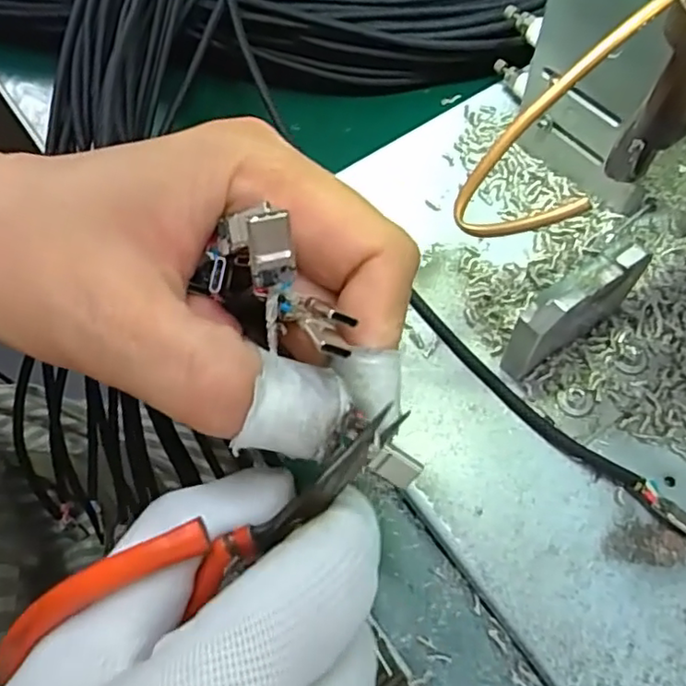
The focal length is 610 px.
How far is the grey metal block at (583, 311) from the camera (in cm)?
20.7
